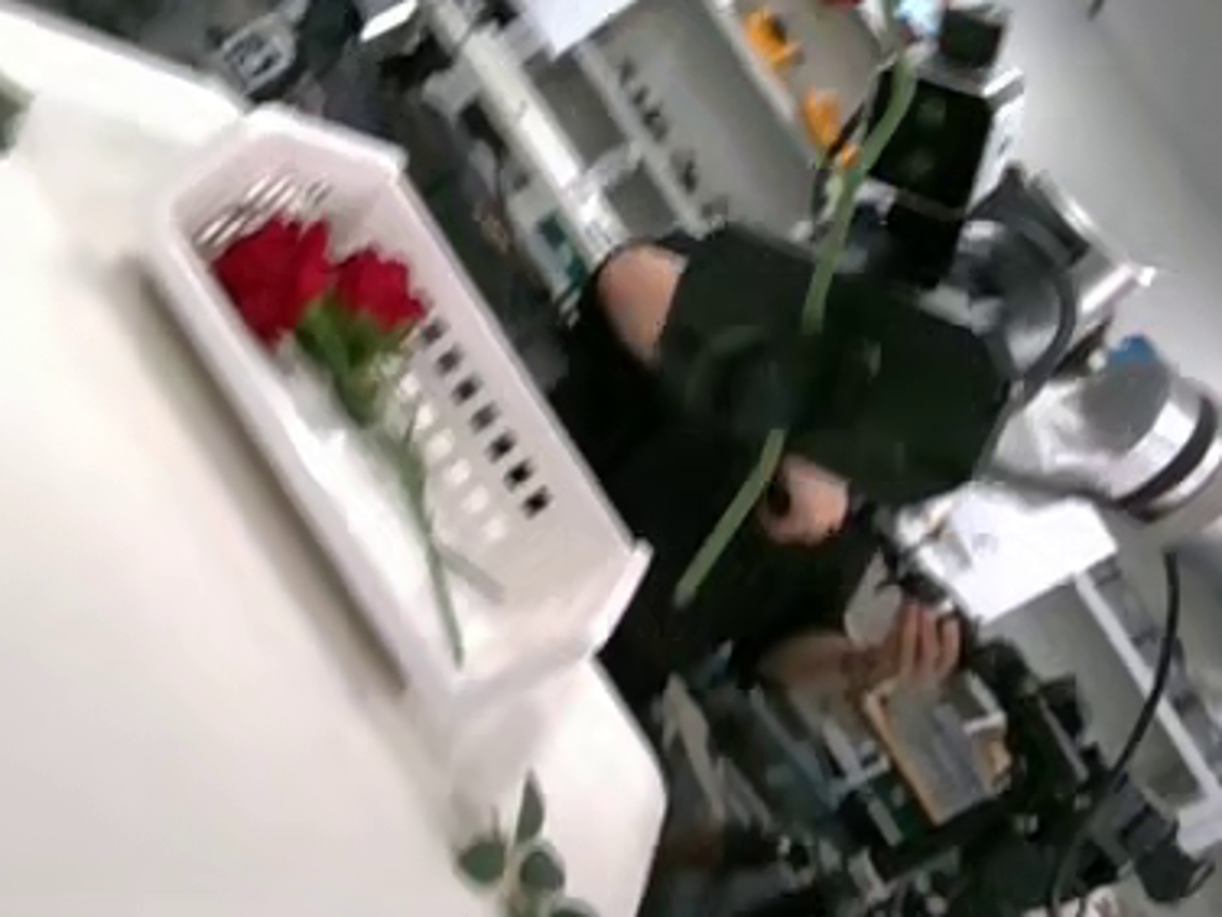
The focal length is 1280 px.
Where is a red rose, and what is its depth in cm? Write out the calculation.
Pixel: (277, 274)
Opposite edges: (254, 228), (307, 306)
Size in pixels = √((307 - 254)² + (306 - 228)²) = 94 px
True size ≈ 5.8 cm
Depth = focal length · true size / size in pixels = 1280 · 5.8 / 94 = 79.0 cm
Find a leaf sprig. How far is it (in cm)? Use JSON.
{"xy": [521, 866], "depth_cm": 74.7}
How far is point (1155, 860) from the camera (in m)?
1.02
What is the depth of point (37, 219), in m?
0.68
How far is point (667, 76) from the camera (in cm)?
563.5
